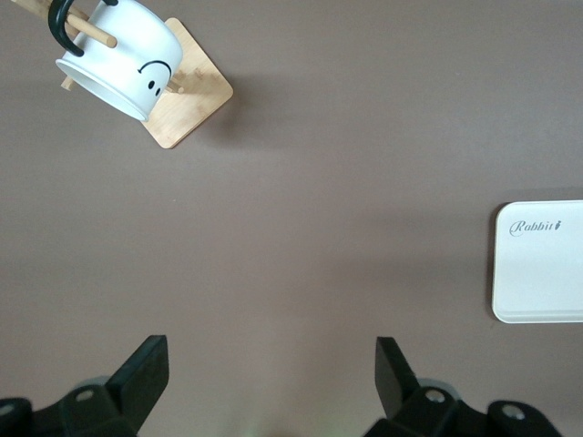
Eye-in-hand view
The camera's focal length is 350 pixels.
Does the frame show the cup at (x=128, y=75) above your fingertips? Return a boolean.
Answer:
True.
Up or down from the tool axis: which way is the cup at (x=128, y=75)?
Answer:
Move the gripper up.
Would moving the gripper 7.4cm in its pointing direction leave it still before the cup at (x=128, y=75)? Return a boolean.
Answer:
true
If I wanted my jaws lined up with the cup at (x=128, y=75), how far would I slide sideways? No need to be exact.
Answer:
About 6in left, I think.
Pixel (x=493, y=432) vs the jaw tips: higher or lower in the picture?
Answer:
In the picture, pixel (x=493, y=432) appears lower than the jaw tips.
